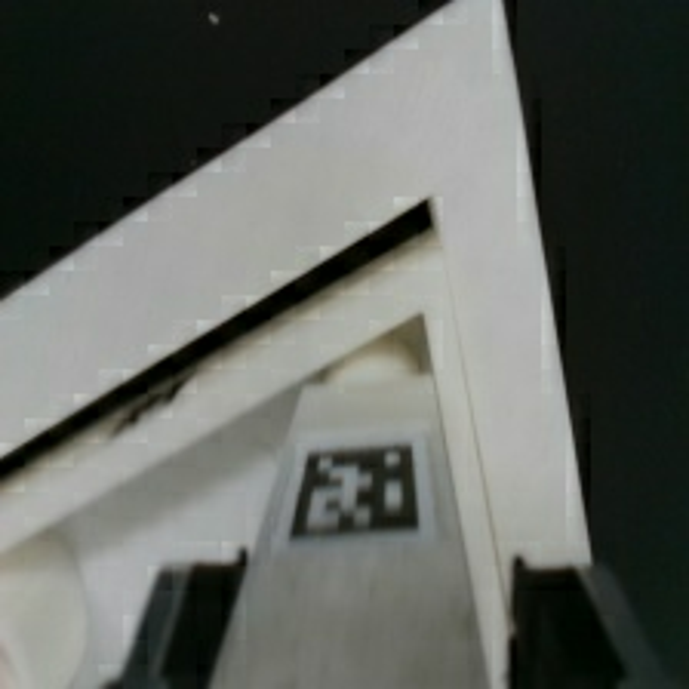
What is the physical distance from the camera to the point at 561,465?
0.113 meters

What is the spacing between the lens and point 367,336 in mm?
98

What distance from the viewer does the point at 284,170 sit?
0.357 ft

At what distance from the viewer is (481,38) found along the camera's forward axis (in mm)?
103

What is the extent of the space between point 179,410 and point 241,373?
1.6 centimetres

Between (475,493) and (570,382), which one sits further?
(570,382)

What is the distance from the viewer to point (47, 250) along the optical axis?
14.5 centimetres

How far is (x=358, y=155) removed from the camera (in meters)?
0.108

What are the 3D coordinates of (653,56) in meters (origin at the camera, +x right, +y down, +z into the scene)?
(0.080, -0.042, 0.127)

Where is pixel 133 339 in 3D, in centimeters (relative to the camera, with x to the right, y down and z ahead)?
(-5.1, 0.0, 11.6)

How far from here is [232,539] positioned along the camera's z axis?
0.426ft

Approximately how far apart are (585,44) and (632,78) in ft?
0.044

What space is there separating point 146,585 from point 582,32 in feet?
0.493

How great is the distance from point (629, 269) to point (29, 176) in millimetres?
172

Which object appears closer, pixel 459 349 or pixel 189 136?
pixel 459 349

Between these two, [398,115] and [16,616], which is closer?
[398,115]

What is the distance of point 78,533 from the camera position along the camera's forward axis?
0.494 ft

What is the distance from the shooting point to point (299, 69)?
0.134 metres

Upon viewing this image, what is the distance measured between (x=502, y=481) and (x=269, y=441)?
5.8 centimetres

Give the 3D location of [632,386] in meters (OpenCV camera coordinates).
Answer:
(0.080, 0.007, 0.138)

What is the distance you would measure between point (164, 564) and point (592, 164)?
133mm
